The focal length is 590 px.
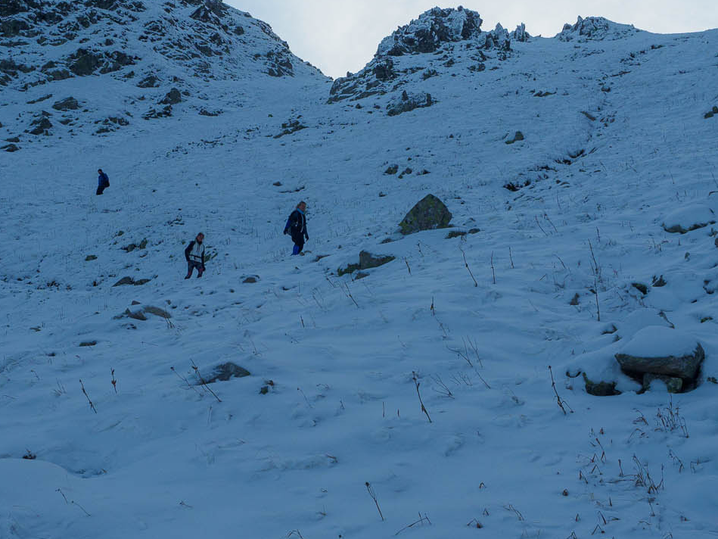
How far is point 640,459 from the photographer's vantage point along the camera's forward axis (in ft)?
14.4

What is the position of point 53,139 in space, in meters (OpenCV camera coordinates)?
(-18.84, -7.88, 34.63)

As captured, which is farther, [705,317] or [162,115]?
[162,115]

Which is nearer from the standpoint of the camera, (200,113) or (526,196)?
(526,196)

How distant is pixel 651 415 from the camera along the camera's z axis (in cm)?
497

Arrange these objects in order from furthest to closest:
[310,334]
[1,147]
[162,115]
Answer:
[162,115] > [1,147] > [310,334]

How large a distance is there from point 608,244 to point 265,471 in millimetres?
6757

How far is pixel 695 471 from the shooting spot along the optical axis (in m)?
4.15

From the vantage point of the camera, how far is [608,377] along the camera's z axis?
5437 millimetres

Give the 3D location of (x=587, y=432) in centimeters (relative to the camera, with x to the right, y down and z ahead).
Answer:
(178, 131, 481)

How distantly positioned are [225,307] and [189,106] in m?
38.3

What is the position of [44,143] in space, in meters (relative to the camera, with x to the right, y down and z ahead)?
(-18.83, -7.43, 33.56)

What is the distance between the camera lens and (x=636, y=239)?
9.35 metres

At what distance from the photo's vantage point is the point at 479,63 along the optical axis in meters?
45.3

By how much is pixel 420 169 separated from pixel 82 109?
29.7 meters

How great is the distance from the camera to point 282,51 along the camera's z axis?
238 ft

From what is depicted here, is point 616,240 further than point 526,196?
No

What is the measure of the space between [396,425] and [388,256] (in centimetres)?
650

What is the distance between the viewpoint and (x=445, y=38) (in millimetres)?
58176

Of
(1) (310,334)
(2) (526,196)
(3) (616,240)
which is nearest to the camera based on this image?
(1) (310,334)

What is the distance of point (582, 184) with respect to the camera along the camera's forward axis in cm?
1487

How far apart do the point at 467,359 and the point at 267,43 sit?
7419 cm

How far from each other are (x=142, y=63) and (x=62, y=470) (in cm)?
5321
